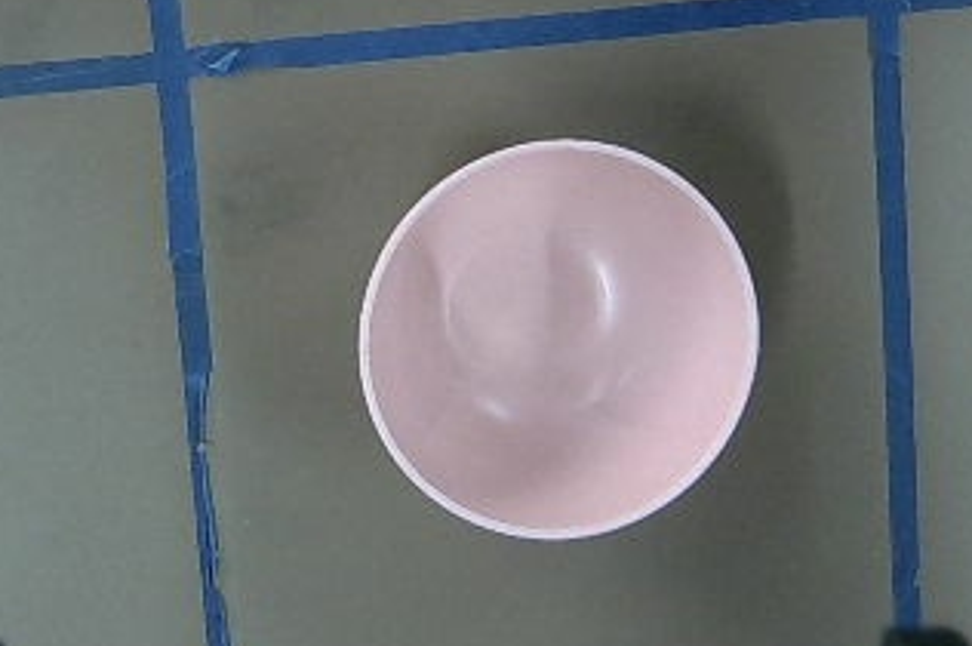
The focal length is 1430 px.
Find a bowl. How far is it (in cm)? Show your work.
Location: (558, 333)
Opposite edges: (415, 482), (700, 198)
Apparent size = sqrt((700 - 415)**2 + (482 - 198)**2) = 402 px
Real size ~ 11.9 cm
Distance = focal length * real size / apparent size = 1430 * 11.9 / 402 = 42.3 cm
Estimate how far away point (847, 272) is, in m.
0.479
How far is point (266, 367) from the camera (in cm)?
46.7
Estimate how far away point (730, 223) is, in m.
0.474
